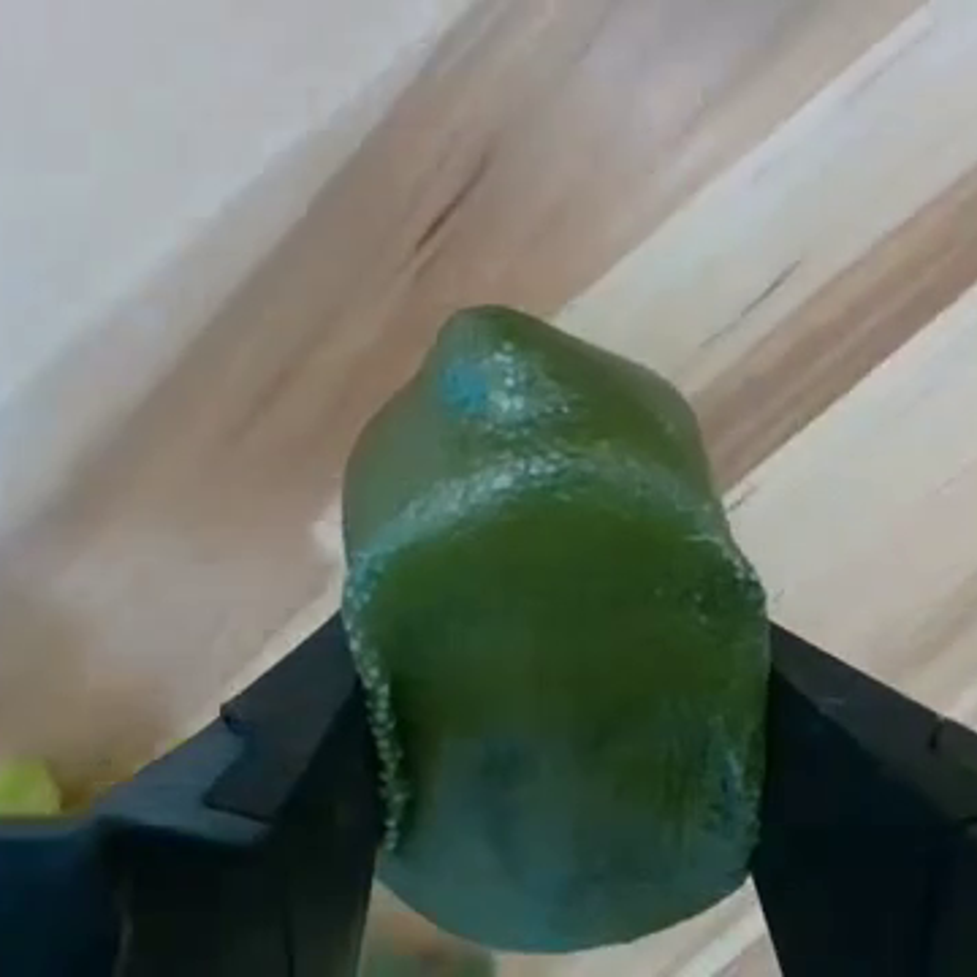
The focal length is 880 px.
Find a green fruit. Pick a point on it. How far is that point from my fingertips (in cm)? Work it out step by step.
Where the fingertips would meet: at (567, 650), depth ≈ 11.0 cm
Green fruit: at (549, 652), depth ≈ 8.3 cm
Ahead = object depth − fingertip depth = 8.3 − 11.0 = -2.7 cm
Right of the fingertips ≈ -0.4 cm
Down from the fingertips ≈ -0.4 cm
Total distance = √(ahead² + right² + down²) = √((-2.7)² + (-0.4)² + (-0.4)²) = 2.8 cm
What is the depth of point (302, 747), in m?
0.07
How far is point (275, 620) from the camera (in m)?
0.14
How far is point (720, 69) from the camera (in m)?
0.13
